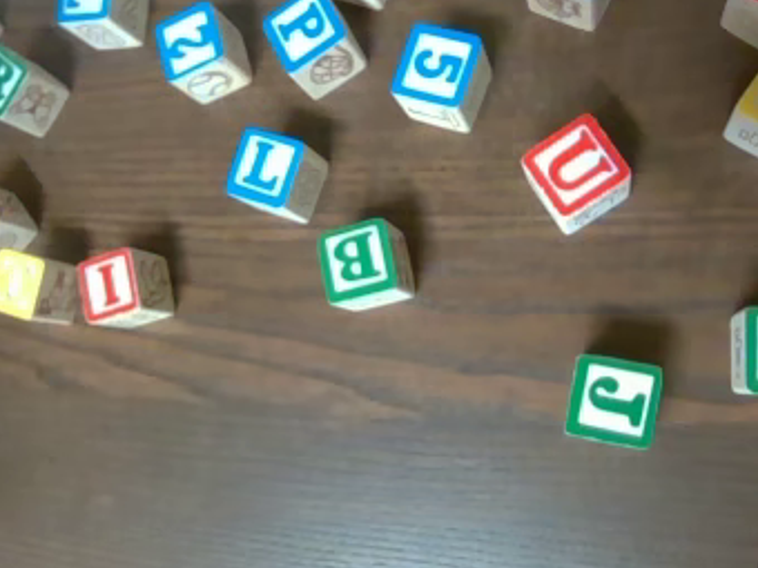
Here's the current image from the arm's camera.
- If the photo were flipped upside down, which of the blue-lettered cube near (199, 36) or the white blue-L cube near (277, 172) would end up nearer the bottom edge?
- the blue-lettered cube
- If I push the blue-lettered cube near (199, 36) from its left side, will it move toward the centre or away from the centre of the photo?
- toward the centre
